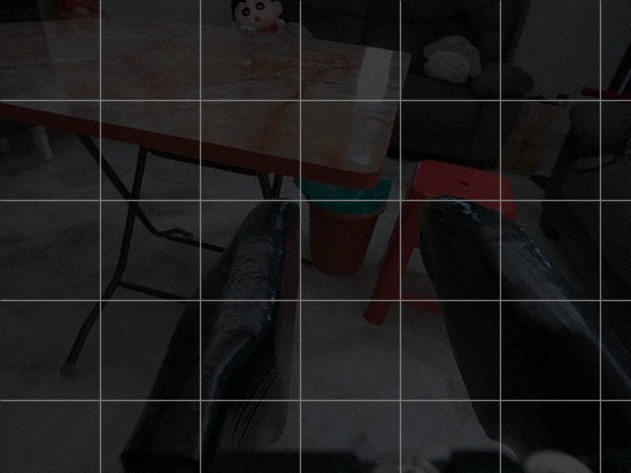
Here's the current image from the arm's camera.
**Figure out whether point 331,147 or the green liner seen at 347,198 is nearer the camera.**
point 331,147

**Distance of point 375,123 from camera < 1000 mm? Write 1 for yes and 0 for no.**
1

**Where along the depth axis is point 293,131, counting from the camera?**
about 439 mm

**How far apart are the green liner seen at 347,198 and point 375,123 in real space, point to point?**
about 705 mm

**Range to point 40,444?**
about 808 mm

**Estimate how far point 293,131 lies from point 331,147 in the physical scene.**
about 54 mm

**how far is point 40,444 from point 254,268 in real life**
about 1019 mm

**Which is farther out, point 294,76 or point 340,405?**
point 340,405

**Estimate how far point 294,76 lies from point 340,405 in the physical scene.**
about 731 mm

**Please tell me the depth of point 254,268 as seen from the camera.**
about 62 mm

